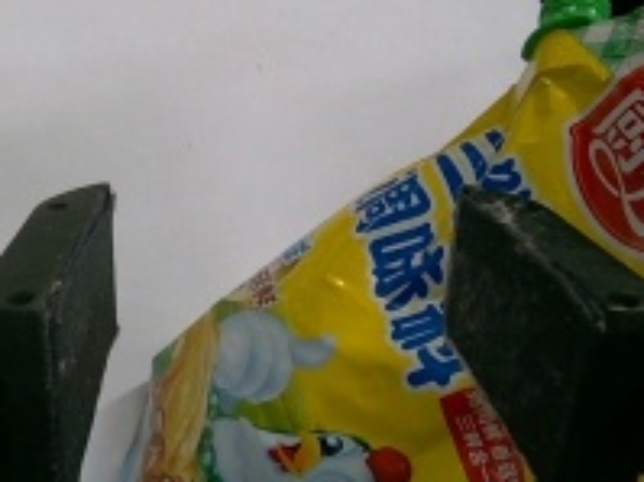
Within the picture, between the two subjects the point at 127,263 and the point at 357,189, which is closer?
the point at 127,263

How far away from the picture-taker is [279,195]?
33.8cm

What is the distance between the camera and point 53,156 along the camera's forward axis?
0.883 feet

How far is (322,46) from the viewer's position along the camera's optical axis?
0.42 meters

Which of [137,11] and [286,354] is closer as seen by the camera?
[286,354]

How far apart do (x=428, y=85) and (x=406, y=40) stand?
0.04 metres

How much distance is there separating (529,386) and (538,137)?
0.10m

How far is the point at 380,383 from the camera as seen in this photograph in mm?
173

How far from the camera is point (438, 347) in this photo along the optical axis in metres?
0.17

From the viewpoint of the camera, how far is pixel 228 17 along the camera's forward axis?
37.7 centimetres

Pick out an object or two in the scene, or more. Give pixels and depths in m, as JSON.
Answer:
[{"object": "pouch", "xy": [435, 376], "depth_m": 0.170}]

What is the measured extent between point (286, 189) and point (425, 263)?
16.9 cm

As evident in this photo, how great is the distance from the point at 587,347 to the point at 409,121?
1.208 ft

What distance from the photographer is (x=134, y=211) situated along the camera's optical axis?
0.28 meters

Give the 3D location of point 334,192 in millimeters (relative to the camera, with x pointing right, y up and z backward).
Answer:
(5, 25, -365)

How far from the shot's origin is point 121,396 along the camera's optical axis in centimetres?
24.3

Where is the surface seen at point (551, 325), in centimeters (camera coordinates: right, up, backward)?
(2.6, -1.0, -8.5)
